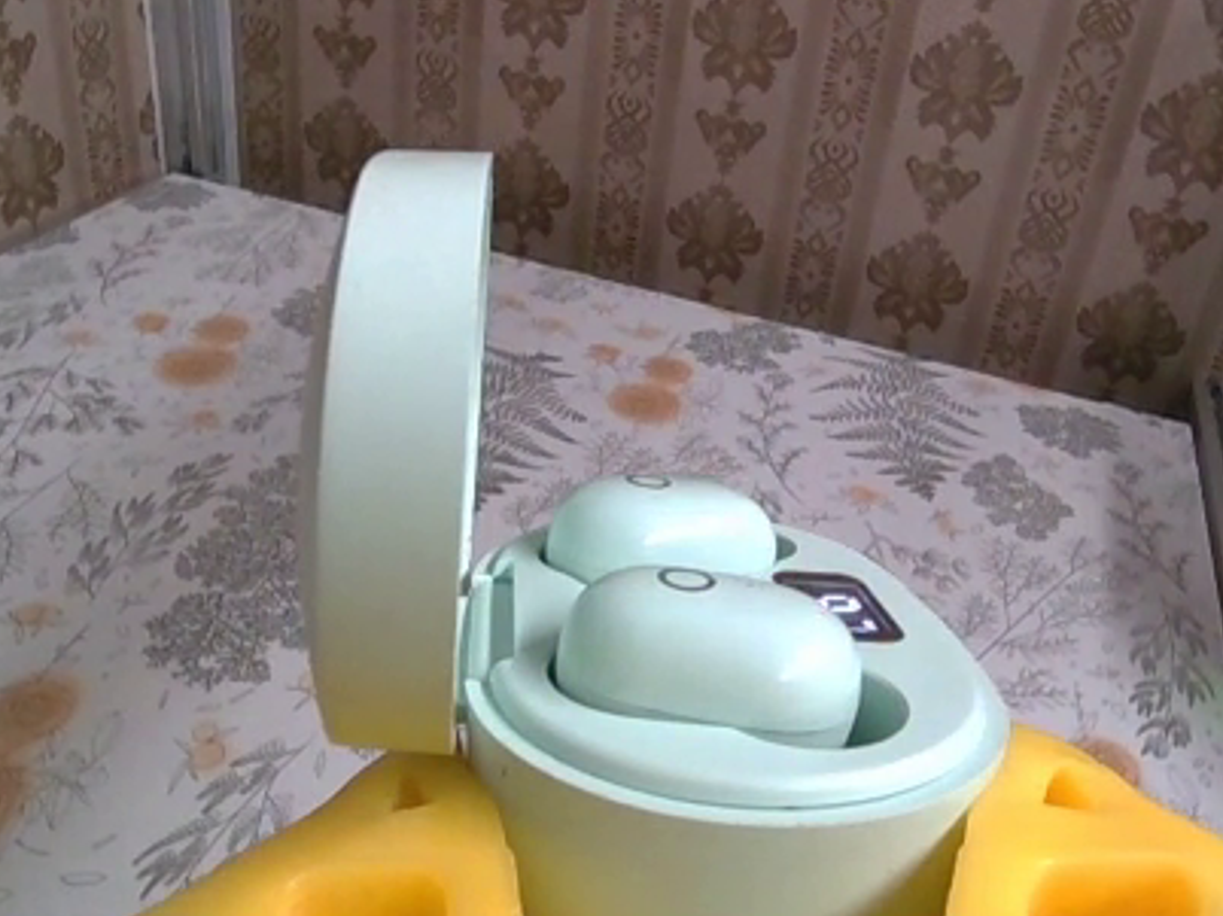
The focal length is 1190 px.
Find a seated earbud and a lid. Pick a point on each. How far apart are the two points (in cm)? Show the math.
Seated earbud: pixel (676, 643), depth ~ 7.7 cm
Lid: pixel (400, 348), depth ~ 6.6 cm
Gap in the image plane ~ 2.4 cm
Depth gap = 7.7 - 6.6 = 1.1 cm
Total distance = sqrt(gap in the image plane**2 + depth gap**2) = sqrt(2.4**2 + 1.1**2) = 2.6 cm
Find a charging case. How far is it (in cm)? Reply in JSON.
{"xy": [704, 862], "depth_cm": 7.0}
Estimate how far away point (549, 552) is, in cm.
10.0
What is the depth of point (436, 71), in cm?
81.9
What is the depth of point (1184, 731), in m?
0.488
